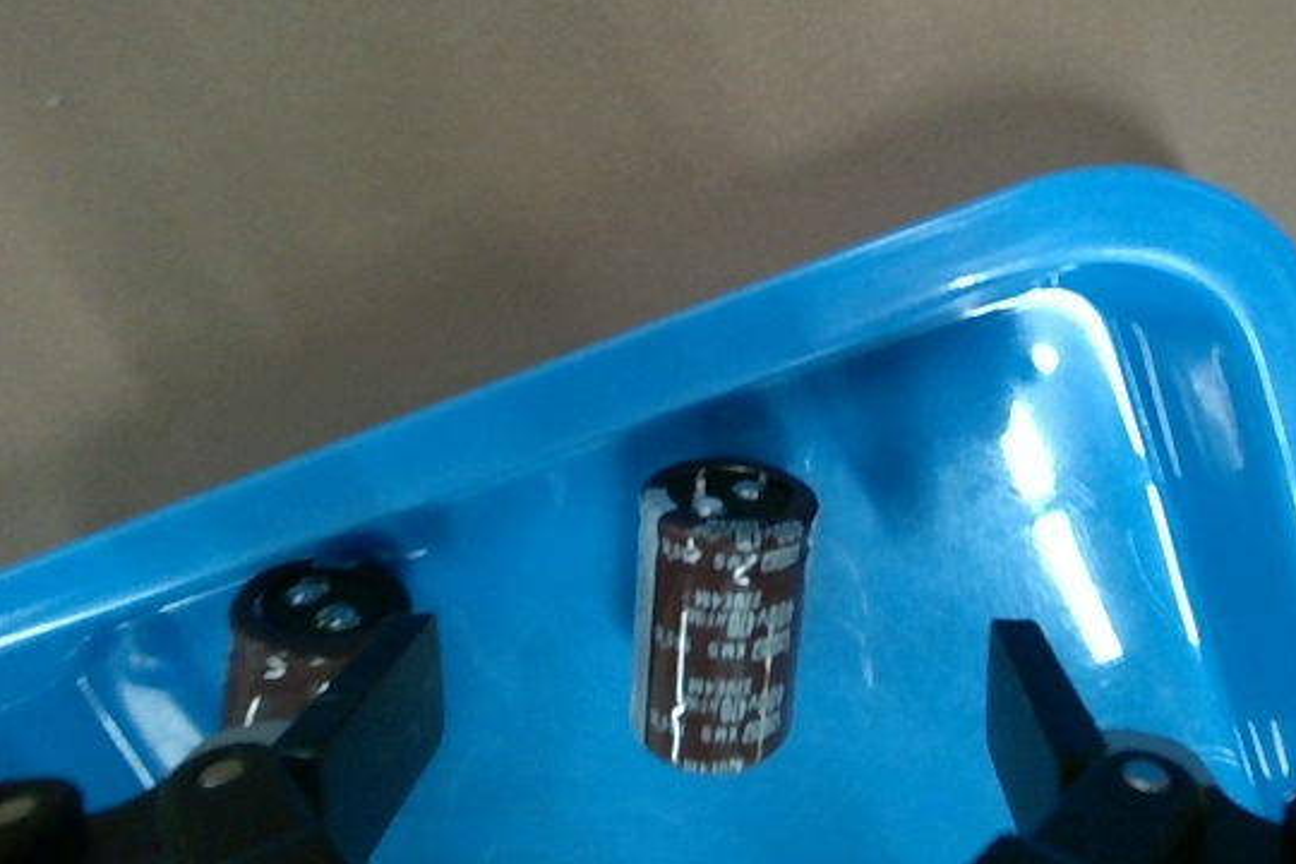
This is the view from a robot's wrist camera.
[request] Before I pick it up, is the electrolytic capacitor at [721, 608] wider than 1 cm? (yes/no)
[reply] yes
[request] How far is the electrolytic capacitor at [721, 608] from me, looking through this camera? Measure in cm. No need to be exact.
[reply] 15
